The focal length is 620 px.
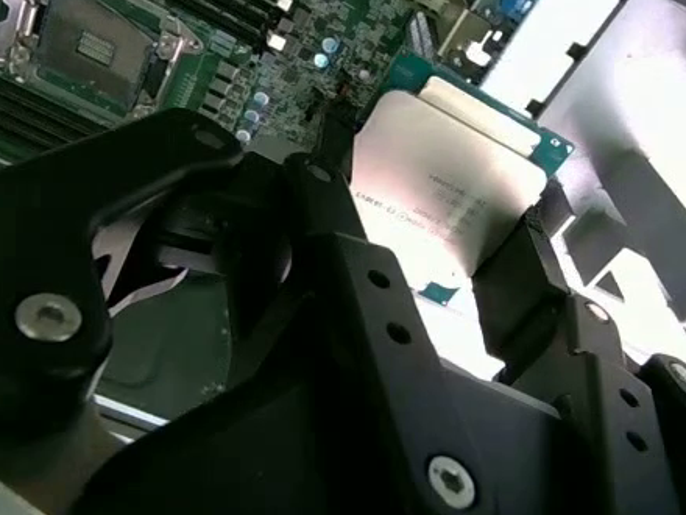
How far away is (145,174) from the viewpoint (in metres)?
0.10

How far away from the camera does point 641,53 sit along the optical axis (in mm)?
338

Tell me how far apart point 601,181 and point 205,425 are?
0.37 metres

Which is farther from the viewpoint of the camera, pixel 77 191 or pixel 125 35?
pixel 125 35

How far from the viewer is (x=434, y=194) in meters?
0.14

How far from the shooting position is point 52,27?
330mm

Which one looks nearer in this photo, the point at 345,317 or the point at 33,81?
the point at 345,317

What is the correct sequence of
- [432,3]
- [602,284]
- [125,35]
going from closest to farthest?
[432,3] → [125,35] → [602,284]

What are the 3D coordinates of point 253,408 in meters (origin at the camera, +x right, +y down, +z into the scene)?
(-0.010, 0.017, 0.072)

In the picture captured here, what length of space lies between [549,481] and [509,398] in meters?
0.01

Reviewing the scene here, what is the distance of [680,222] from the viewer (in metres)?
0.31

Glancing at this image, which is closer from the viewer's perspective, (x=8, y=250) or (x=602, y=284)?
(x=8, y=250)

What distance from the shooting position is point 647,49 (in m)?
0.34

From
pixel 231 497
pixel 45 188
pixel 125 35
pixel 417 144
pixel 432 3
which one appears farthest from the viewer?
pixel 125 35

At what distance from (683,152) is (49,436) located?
1.307 ft

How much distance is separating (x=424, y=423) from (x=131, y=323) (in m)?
0.28

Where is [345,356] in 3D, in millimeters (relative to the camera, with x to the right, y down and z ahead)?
(0, 12, 77)

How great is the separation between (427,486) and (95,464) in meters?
0.04

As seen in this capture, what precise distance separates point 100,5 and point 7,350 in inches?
12.27

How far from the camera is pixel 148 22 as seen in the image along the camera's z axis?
1.074 feet

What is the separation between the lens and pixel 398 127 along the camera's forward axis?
13.7 centimetres

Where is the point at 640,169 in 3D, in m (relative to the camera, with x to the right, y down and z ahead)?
(0.180, -0.053, 0.365)

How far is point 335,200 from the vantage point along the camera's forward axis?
0.352 ft
